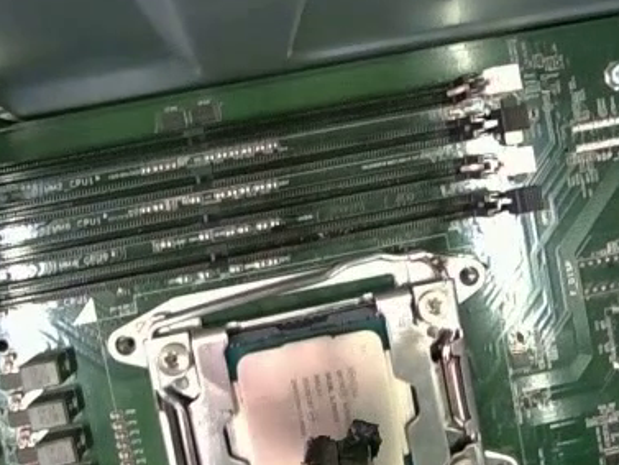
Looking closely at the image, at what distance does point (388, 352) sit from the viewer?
0.175 meters

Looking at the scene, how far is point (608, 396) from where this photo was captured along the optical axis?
0.188 metres

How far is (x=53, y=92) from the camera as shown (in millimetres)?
162

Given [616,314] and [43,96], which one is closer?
[43,96]

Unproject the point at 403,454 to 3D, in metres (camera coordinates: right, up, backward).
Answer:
(0.025, -0.059, -0.177)

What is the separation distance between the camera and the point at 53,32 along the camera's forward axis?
113 mm

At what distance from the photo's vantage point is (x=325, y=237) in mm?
176

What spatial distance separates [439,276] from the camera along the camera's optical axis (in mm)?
178

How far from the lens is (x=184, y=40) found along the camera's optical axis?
0.435ft

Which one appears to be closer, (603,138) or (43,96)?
(43,96)

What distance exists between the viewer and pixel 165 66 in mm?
156

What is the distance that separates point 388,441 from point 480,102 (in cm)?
9.2

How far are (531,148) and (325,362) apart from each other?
7.6cm

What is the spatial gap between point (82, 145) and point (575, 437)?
159mm

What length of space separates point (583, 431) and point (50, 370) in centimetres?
14.8

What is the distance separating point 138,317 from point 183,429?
3.2 cm

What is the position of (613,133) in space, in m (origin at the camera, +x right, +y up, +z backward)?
(0.086, 0.028, -0.183)

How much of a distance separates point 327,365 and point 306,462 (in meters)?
0.031

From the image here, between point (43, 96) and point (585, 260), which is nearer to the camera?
point (43, 96)

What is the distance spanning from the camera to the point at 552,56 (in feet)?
0.592

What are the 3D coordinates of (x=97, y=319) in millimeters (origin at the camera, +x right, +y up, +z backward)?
(-57, -23, -174)
